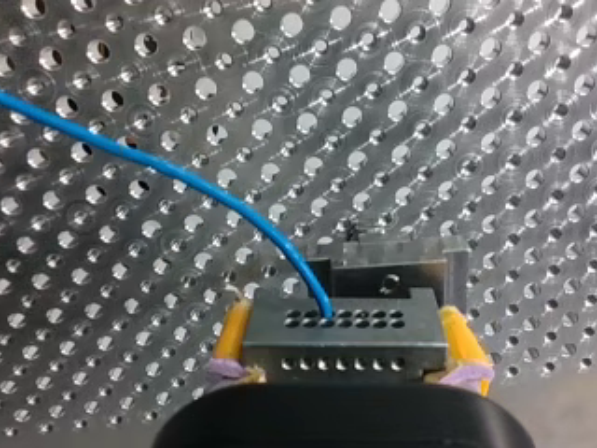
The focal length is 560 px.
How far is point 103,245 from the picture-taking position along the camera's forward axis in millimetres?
272

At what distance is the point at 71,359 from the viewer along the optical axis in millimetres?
300

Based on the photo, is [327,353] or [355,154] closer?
[327,353]

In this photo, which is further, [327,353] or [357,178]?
[357,178]

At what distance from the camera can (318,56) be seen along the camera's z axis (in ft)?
0.764

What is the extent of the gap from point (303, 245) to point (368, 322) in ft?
0.497

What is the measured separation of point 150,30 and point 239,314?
151 millimetres

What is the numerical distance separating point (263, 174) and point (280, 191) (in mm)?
11

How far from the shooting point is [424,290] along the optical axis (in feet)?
0.419

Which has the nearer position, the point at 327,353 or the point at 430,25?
the point at 327,353

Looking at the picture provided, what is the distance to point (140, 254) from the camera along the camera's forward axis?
10.76 inches

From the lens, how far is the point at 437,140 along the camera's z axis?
0.245 meters

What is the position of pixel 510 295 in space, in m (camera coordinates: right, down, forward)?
(0.106, 0.036, 0.274)

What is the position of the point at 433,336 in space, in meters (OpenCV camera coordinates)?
(0.027, 0.023, 0.111)

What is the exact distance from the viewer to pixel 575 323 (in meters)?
0.279

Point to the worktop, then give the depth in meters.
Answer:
(545,139), 0.242 meters

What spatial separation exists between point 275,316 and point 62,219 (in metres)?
0.180

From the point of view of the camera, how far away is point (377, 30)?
22.8cm
